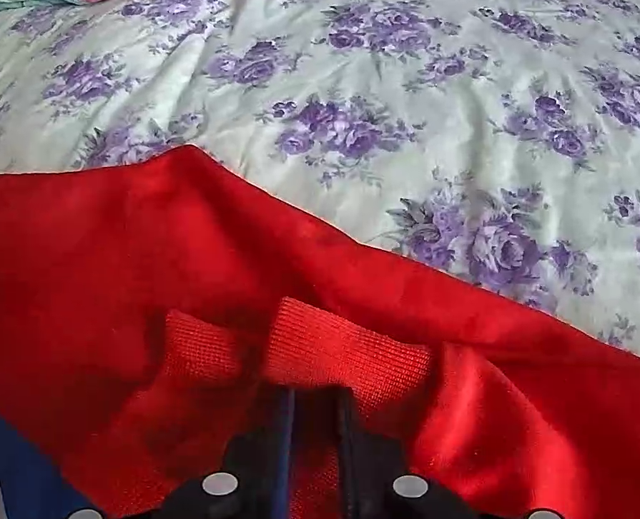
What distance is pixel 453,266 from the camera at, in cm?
It's roughly 15.4 centimetres from the lens.
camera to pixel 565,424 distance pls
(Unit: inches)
Roughly 4.2 inches from the viewpoint.
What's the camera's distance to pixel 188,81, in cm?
It's 22.0 centimetres away.
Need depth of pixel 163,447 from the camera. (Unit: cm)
It's 11.7 centimetres away.
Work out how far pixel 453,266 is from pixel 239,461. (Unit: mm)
~105 millimetres
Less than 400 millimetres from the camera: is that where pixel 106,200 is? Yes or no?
Yes
